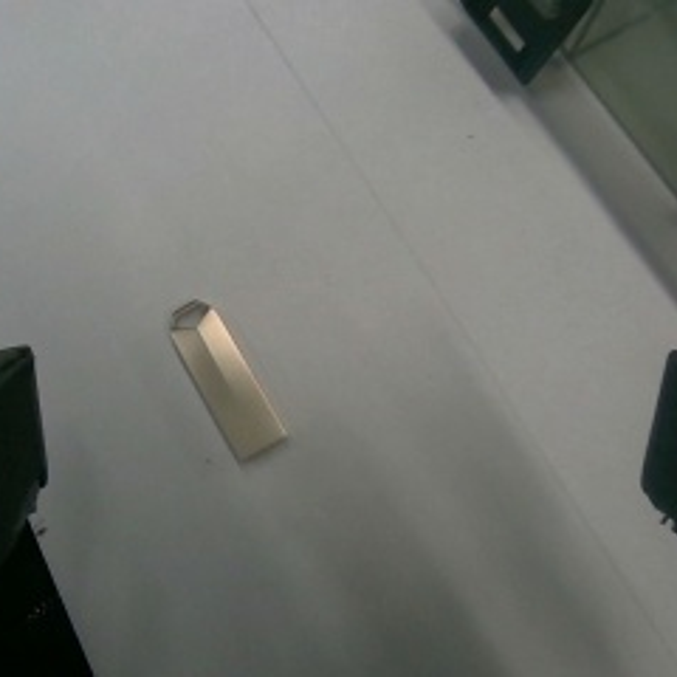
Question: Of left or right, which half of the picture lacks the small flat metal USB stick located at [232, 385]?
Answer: Right

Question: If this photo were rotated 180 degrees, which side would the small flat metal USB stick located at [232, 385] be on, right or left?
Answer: Right

